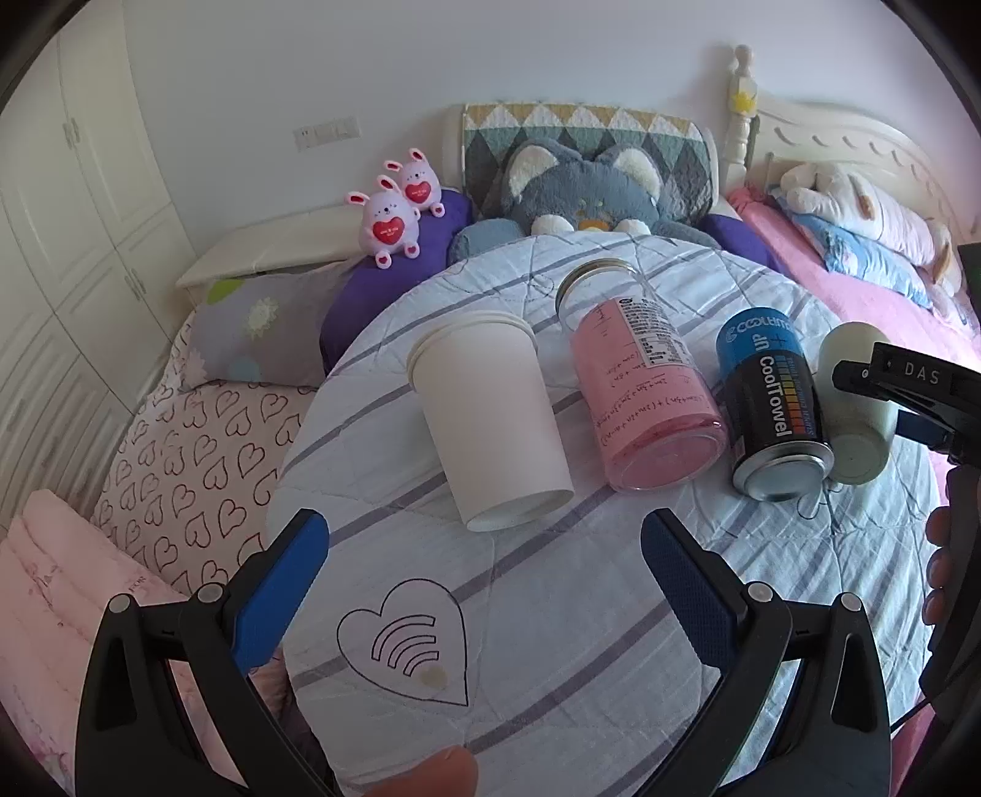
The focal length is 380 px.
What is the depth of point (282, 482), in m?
0.21
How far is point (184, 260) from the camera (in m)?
1.29
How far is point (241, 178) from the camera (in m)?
1.06
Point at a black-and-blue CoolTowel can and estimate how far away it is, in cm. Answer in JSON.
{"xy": [782, 455], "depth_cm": 14.1}
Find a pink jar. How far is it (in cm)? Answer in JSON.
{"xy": [659, 427], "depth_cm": 14.8}
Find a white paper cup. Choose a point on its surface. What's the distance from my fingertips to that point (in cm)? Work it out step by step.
Where the fingertips would meet: pixel (481, 502), depth ≈ 13.1 cm
White paper cup: pixel (475, 374), depth ≈ 16.7 cm
Ahead = object depth - fingertip depth = 16.7 - 13.1 = 3.6 cm
Right of the fingertips ≈ -0.3 cm
Down from the fingertips ≈ -4.8 cm
Straight-line distance = sqrt(ahead^2 + right^2 + down^2) = sqrt(3.6^2 + (-0.3)^2 + (-4.8)^2) = 6.0 cm
